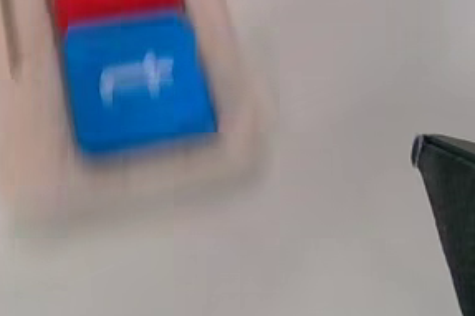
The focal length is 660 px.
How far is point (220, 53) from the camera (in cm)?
16.2
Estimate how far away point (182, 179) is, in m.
0.15
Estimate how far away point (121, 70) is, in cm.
15.0
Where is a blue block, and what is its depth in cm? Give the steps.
Position in the image: (138, 93)
Opposite edges: (69, 94), (200, 67)
Span in pixels = sqrt((200 - 69)**2 + (94 - 67)**2) = 134 px
True span ~ 3.1 cm
Depth = focal length * true span / span in pixels = 660 * 3.1 / 134 = 15.3 cm
